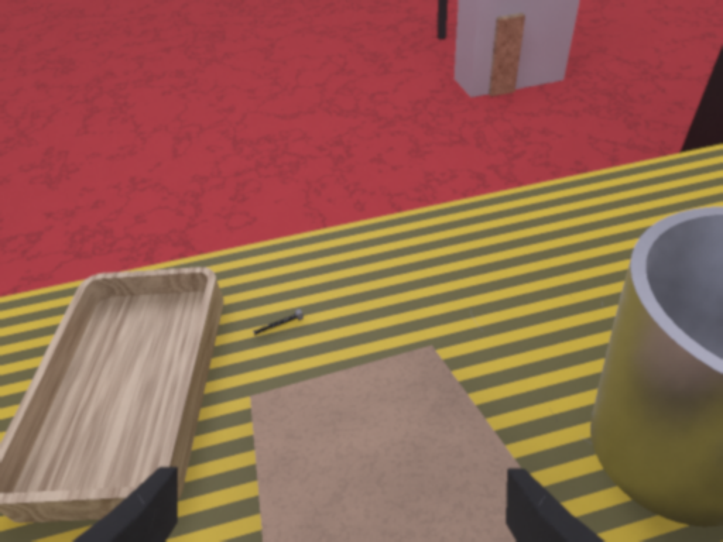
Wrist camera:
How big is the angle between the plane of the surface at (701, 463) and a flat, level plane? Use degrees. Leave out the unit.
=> 85
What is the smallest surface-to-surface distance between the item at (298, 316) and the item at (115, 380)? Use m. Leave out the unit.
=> 0.017
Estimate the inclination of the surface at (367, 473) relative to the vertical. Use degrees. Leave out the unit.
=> 70
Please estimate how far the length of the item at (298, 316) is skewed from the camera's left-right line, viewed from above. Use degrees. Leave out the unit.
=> 26
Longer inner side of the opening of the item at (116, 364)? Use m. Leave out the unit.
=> 0.104
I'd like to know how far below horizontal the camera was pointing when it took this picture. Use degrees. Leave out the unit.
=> 44
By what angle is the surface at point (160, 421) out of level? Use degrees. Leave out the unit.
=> 0
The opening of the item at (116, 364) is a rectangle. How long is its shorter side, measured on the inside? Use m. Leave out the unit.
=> 0.059
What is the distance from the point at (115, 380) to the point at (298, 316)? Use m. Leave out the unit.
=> 0.083
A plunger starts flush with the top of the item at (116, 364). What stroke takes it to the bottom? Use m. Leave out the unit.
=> 0.013
